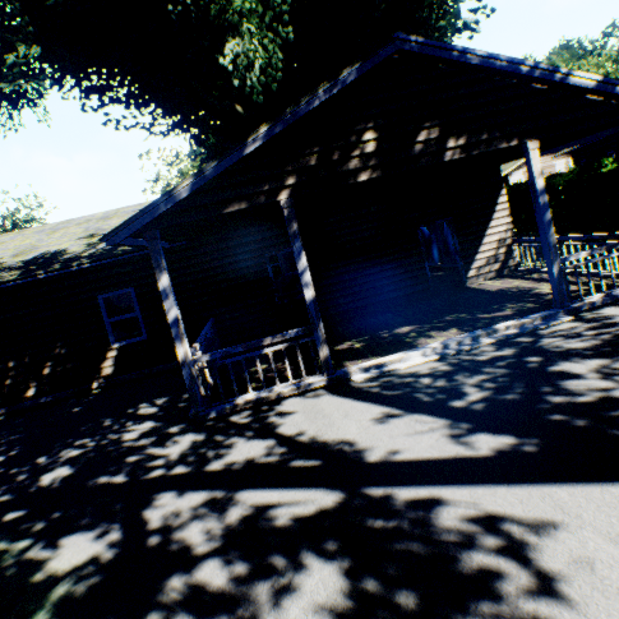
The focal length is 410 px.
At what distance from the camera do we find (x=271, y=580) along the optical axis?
150 inches

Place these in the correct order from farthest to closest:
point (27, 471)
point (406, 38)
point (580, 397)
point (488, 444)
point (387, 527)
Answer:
point (27, 471), point (406, 38), point (580, 397), point (488, 444), point (387, 527)

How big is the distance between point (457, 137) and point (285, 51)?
1544 centimetres

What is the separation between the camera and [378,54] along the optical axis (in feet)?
21.9

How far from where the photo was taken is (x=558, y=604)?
2.99 m

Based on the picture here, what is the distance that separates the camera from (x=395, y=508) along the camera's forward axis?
4.28 m

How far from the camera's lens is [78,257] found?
1101 cm

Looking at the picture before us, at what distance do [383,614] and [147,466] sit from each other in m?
4.49

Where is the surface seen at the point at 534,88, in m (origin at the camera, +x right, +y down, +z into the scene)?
(4.41, -4.36, 7.68)

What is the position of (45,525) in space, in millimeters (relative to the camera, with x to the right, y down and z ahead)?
(-3456, 2782, 5607)

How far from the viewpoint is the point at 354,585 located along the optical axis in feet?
11.6

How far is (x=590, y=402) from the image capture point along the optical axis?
523 cm

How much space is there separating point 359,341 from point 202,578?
6596 millimetres

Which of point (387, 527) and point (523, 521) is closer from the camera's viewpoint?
point (523, 521)

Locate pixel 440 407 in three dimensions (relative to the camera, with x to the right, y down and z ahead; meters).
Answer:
(1.88, 1.37, 6.04)

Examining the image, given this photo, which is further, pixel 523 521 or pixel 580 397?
pixel 580 397

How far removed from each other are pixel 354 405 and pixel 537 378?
2.77 metres

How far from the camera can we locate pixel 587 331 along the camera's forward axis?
7.44 meters

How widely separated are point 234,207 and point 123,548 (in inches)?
203

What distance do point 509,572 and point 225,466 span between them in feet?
12.4

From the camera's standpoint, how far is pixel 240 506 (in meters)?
4.96

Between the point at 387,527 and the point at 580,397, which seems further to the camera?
the point at 580,397

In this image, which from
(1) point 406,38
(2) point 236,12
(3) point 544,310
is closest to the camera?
(1) point 406,38
